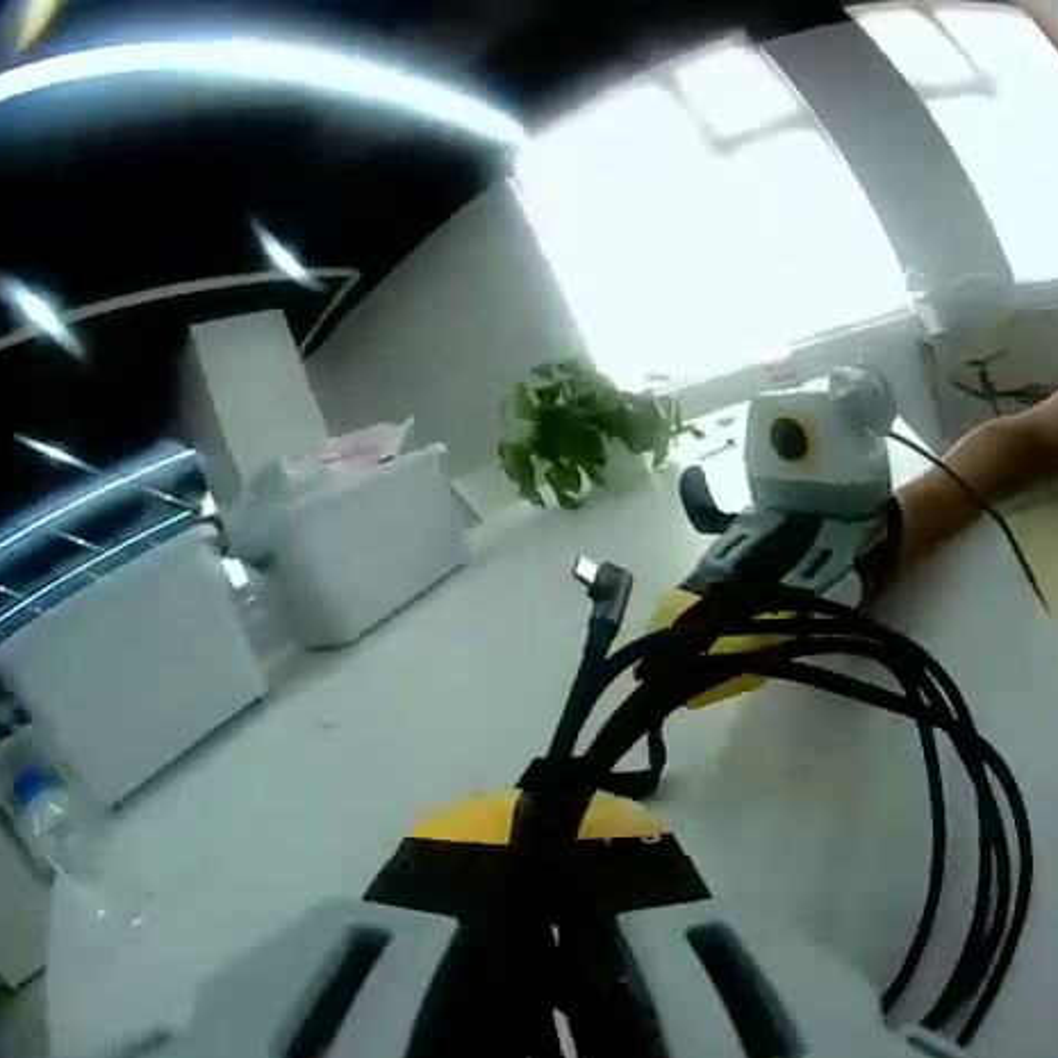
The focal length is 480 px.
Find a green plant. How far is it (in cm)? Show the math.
Location: (565, 410)
Edge pixels: (502, 463), (640, 394)
Apparent size = √((640 − 502)² + (463 − 394)²) = 154 px
True size ≈ 34.4 cm
Depth = focal length × true size / apparent size = 480 × 34.4 / 154 = 107.2 cm
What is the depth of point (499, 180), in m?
2.306
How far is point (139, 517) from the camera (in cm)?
350.0
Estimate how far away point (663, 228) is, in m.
2.050
